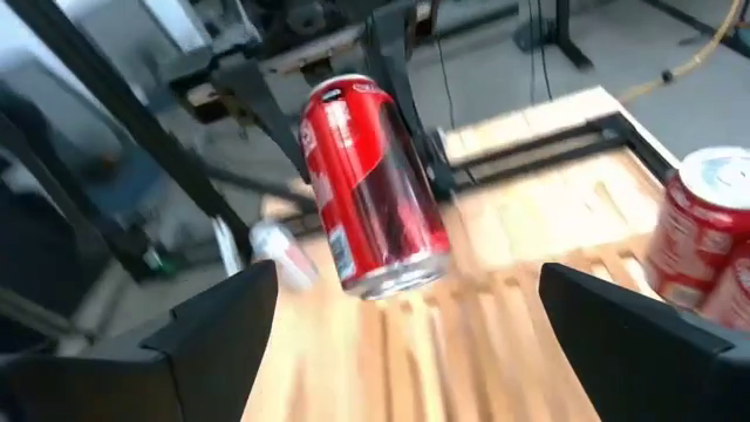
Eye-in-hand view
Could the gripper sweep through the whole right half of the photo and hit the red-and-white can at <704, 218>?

Yes.

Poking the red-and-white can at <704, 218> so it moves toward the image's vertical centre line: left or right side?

Right.

